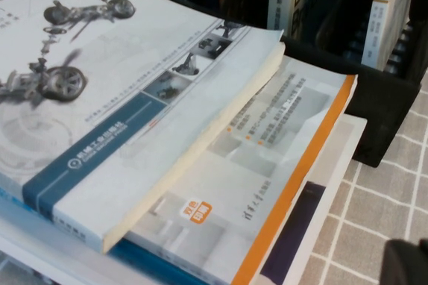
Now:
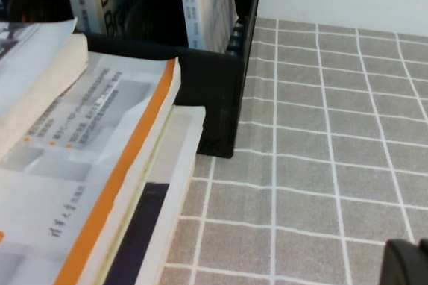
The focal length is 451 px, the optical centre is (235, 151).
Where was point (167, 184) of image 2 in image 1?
[324, 187]
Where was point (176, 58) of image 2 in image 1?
[356, 75]
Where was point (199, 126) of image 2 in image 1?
[358, 136]
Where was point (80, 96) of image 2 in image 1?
[271, 97]
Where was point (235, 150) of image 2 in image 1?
[382, 161]
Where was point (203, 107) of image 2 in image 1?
[365, 120]
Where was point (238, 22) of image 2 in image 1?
[407, 24]
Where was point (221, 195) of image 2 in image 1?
[361, 202]
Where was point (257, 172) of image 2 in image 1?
[398, 188]
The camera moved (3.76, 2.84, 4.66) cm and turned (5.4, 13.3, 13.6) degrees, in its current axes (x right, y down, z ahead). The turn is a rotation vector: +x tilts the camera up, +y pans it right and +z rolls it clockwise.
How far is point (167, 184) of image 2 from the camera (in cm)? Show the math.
In image 1: (324, 187)
Lens distortion: small
Without the rotation = (324, 187) rotated by (-5.4, -13.3, -13.6) degrees = (230, 219)
Parallax in x = 230 - 167 = 63 px
Pixels from centre = 230 - 235 = -5 px
Depth = (focal length · move right - pixels from centre · move ahead) / parallax = (451 · 3.76 - (-5) · 4.66) / 63 = (1695.76 - (-23.3)) / 63 = 1719.06 / 63 = 27.3 cm
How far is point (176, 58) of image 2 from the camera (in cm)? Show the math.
In image 1: (356, 75)
Lens distortion: small
Without the rotation = (356, 75) rotated by (-5.4, -13.3, -13.6) degrees = (233, 107)
Parallax in x = 233 - 176 = 57 px
Pixels from centre = 233 - 235 = -2 px
Depth = (focal length · move right - pixels from centre · move ahead) / parallax = (451 · 3.76 - (-2) · 4.66) / 57 = (1695.76 - (-9.32)) / 57 = 1705.08 / 57 = 29.9 cm
